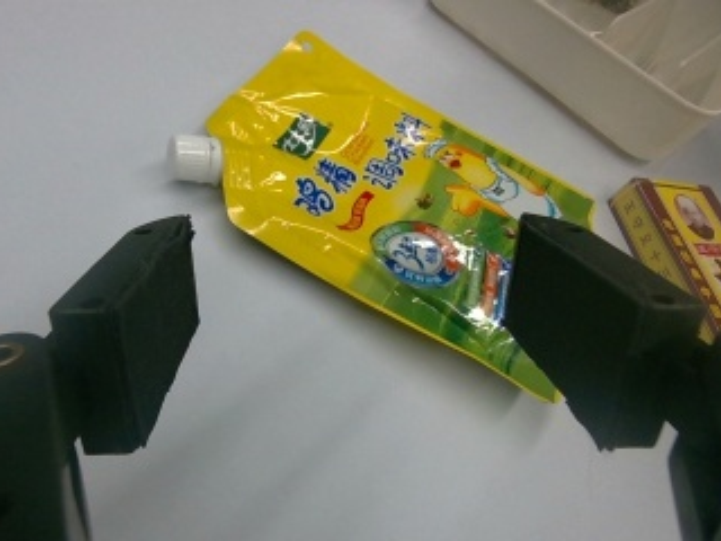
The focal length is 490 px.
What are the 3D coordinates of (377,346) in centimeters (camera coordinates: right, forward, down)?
(0.7, 21.2, 3.2)

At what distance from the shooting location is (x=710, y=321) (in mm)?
254

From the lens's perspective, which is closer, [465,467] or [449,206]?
[465,467]

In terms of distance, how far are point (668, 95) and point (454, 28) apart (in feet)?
0.520

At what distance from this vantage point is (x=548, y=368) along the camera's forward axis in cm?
9.9

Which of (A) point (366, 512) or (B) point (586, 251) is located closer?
(B) point (586, 251)

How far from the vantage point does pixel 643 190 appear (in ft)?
0.975

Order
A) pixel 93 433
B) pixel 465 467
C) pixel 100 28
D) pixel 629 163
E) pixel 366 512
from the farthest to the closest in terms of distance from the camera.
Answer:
pixel 629 163 > pixel 100 28 > pixel 465 467 > pixel 366 512 > pixel 93 433

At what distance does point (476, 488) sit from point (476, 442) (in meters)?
0.018

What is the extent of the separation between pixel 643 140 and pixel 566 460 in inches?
8.93

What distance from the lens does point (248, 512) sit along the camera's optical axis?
0.161 m

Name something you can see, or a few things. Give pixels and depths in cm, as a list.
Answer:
- pouch [386, 204]: 24.3 cm

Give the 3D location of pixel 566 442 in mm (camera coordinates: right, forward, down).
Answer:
(88, 217, 74)

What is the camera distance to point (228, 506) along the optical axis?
160 millimetres

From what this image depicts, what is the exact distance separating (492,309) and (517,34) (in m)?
0.232

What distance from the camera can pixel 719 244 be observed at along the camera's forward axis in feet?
0.954

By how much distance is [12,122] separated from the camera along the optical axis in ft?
0.695

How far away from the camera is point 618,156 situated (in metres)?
0.354
